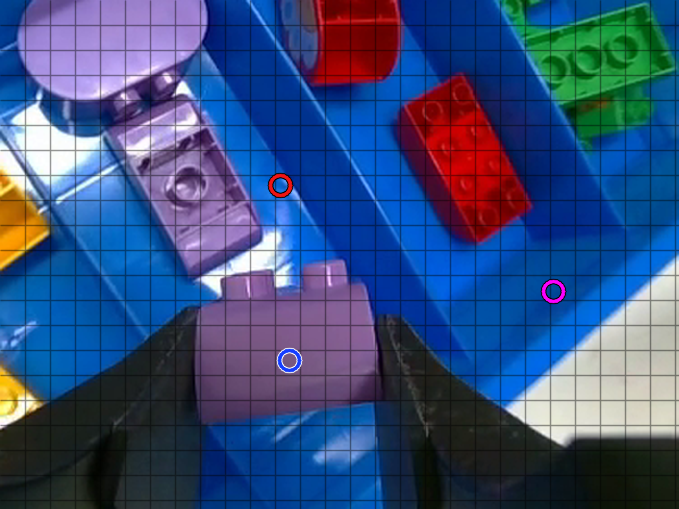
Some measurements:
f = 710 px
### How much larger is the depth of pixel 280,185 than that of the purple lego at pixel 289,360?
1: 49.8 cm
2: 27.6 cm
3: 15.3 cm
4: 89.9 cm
3: 15.3 cm

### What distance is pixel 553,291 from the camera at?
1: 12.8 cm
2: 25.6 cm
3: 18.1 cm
2: 25.6 cm

